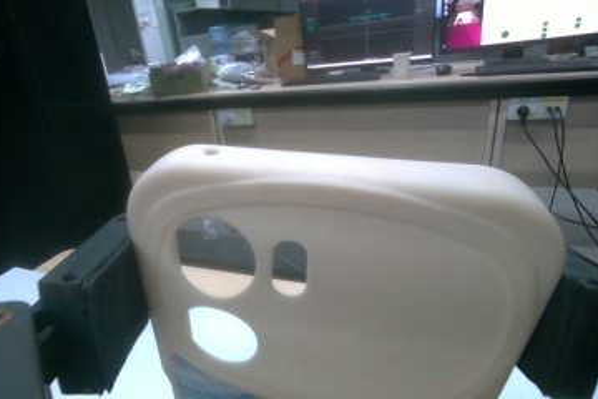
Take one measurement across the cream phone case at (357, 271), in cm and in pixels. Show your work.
Actual span: about 8.4 cm
Edge pixels: (142, 271), (560, 271)
Span in pixels = 560 - 142 = 418 px
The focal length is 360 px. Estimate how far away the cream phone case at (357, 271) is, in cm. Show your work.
Distance = focal length * actual span / span in pixels = 360 * 8.4 / 418 = 7.2 cm
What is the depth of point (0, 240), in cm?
129.6
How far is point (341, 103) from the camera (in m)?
1.490
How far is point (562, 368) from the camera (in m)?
0.069
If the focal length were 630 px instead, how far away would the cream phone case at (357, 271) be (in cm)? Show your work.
Distance = focal length * actual span / span in pixels = 630 * 8.4 / 418 = 12.7 cm
